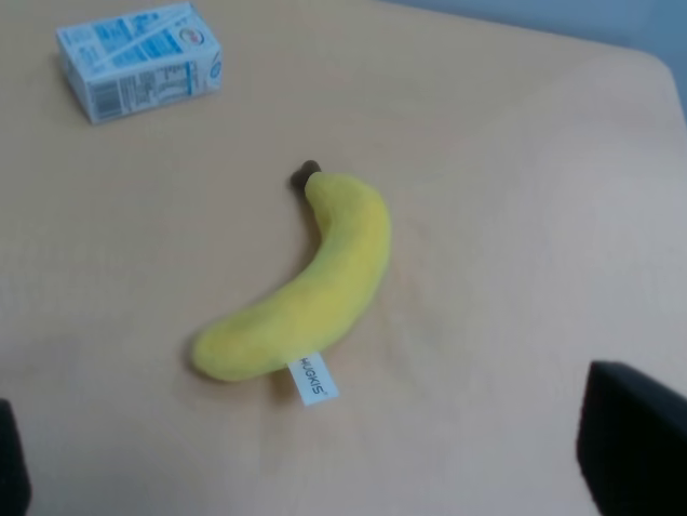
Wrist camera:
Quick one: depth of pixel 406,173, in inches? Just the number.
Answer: 20.1
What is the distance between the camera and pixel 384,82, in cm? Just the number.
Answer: 56.7
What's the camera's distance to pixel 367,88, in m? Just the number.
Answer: 0.561
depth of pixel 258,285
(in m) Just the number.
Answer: 0.435
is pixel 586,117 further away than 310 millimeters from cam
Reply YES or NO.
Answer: YES.
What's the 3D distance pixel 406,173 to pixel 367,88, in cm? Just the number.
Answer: 9.6
